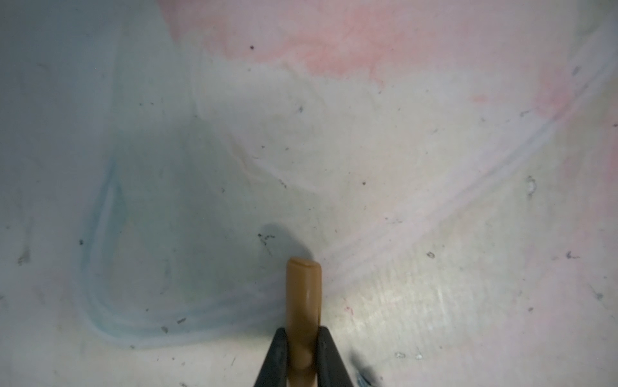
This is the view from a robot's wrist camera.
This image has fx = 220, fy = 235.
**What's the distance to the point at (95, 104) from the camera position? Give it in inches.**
3.1 in

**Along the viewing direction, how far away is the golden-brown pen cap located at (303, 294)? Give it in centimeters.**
8.0 cm

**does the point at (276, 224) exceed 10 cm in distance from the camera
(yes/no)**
No

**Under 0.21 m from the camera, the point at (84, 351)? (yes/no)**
Yes

